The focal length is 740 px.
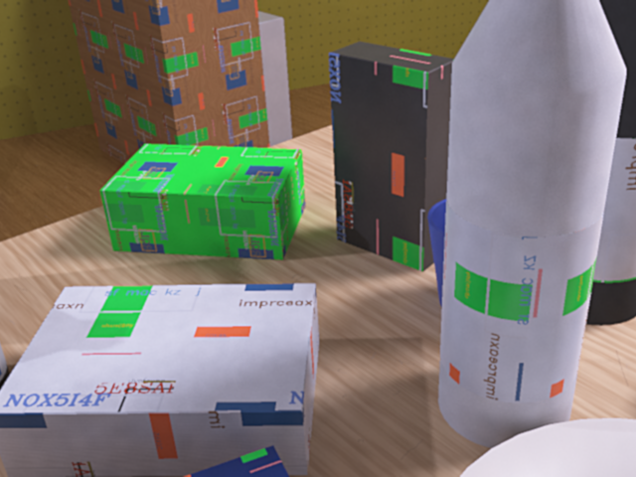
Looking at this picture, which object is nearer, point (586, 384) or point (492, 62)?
point (492, 62)

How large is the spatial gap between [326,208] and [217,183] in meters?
0.13

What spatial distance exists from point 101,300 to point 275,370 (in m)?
0.15

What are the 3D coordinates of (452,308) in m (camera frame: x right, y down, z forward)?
(0.080, 0.042, 0.438)

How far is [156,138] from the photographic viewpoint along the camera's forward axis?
264.1cm

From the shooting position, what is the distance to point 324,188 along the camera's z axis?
2.603 feet

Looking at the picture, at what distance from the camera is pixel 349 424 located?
0.49 metres

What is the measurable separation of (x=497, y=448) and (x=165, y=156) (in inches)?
17.23

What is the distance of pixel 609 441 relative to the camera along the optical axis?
437mm

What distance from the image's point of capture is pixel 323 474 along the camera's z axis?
17.81 inches

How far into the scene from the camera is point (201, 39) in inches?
95.74

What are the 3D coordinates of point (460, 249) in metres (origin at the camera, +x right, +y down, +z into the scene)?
(0.080, 0.006, 0.413)

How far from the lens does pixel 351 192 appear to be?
2.158 ft

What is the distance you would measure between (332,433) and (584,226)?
21.0 centimetres

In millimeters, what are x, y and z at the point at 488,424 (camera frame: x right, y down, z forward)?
(105, 115, 454)

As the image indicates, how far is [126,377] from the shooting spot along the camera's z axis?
1.511 feet

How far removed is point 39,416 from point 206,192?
0.27m

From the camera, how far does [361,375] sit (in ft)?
1.74

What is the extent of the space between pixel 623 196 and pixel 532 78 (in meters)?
0.20
